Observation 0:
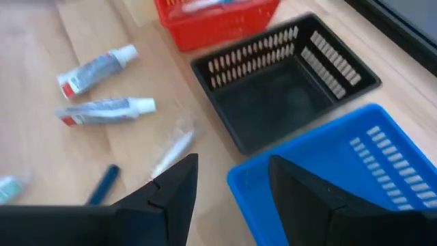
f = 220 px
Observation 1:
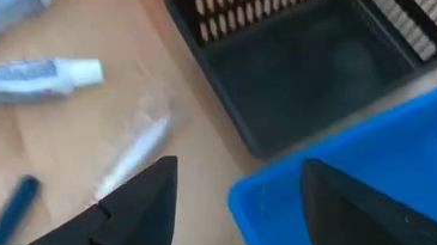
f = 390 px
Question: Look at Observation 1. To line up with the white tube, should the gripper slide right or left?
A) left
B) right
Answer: A

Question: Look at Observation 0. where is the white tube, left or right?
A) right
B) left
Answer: B

